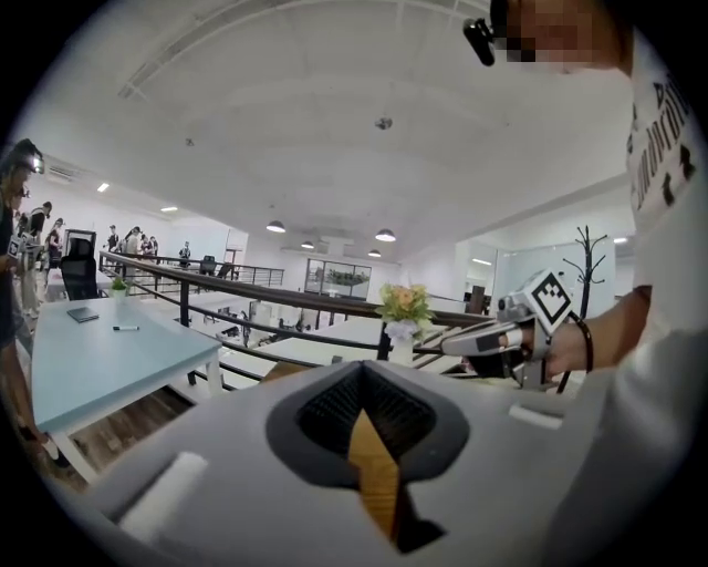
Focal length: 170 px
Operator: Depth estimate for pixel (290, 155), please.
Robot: Looks like 9.5 feet.
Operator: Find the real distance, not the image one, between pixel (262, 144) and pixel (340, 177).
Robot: Estimated: 6.1 feet.
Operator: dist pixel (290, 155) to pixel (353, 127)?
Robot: Somewhere around 5.0 feet.
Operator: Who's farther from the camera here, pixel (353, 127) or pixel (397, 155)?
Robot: The more distant is pixel (397, 155).
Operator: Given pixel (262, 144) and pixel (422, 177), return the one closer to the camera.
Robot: Pixel (262, 144) is closer.
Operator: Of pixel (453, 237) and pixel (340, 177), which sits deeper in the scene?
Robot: The more distant is pixel (340, 177).
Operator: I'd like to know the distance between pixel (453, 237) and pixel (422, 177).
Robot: That's roughly 5.0 feet.
